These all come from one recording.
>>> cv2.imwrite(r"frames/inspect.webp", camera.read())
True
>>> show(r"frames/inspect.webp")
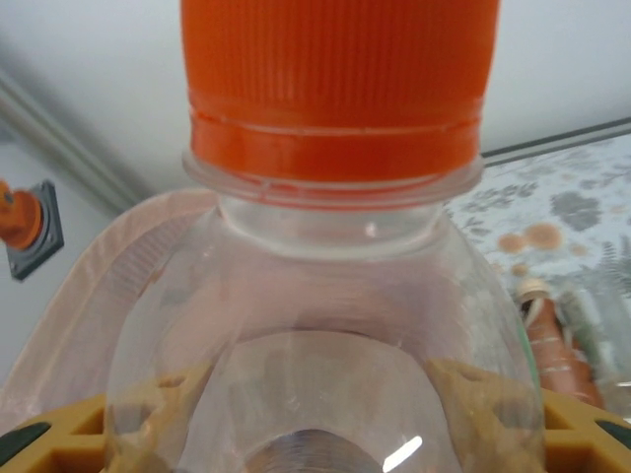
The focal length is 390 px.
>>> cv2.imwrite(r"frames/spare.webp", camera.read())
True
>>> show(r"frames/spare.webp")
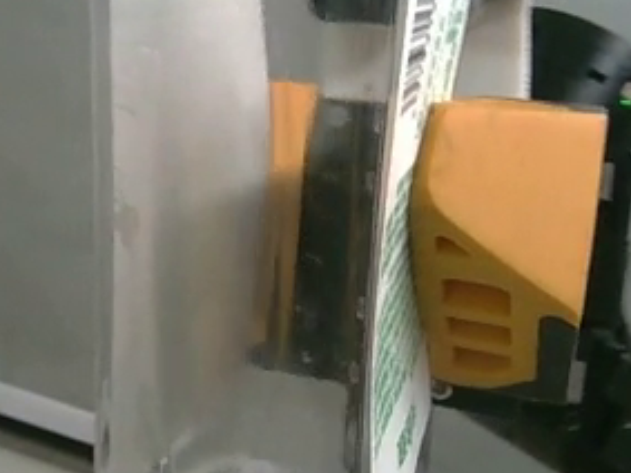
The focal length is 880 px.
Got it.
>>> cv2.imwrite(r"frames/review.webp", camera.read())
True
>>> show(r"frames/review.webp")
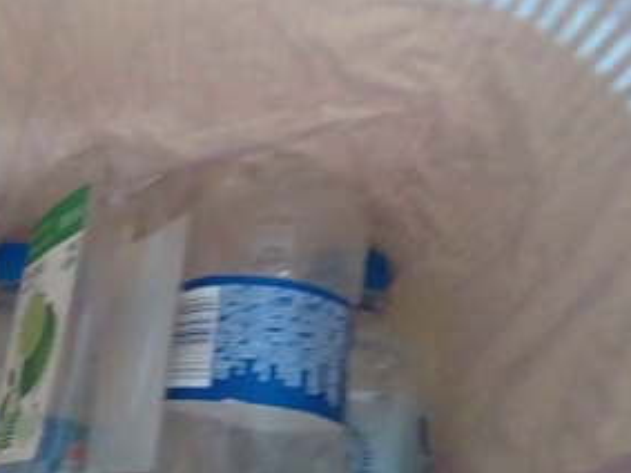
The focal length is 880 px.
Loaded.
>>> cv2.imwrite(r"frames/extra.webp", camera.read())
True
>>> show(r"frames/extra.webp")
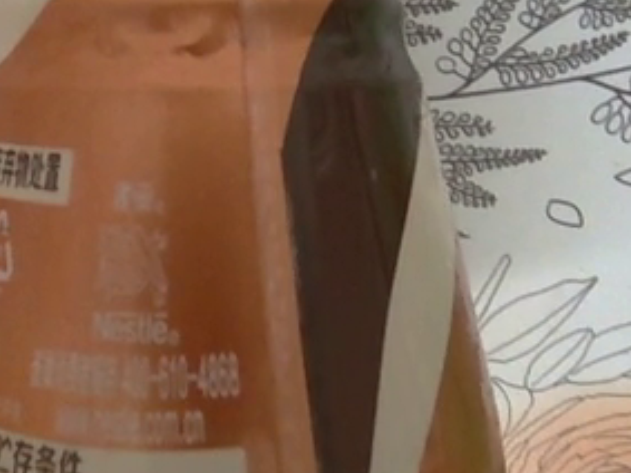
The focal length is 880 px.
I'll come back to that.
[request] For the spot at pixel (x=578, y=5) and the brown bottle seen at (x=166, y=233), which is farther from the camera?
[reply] spot at pixel (x=578, y=5)
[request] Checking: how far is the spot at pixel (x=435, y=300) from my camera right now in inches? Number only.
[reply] 2.5
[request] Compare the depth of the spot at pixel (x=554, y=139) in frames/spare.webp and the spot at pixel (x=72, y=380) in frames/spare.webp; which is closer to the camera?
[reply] spot at pixel (x=554, y=139) in frames/spare.webp
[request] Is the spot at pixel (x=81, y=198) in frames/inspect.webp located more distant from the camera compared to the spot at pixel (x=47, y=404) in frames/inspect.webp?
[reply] Yes.
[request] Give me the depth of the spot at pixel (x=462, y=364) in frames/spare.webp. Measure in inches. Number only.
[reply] 6.4
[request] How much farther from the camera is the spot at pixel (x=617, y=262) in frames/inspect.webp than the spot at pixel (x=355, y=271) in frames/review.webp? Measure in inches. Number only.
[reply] 6.1
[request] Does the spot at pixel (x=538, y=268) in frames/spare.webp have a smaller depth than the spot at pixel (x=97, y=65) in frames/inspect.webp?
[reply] Yes.
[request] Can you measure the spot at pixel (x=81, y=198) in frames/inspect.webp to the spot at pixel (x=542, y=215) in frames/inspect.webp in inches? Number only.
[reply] 23.7
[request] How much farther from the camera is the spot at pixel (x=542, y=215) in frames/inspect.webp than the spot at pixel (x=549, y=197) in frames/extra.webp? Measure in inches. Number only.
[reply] 15.5
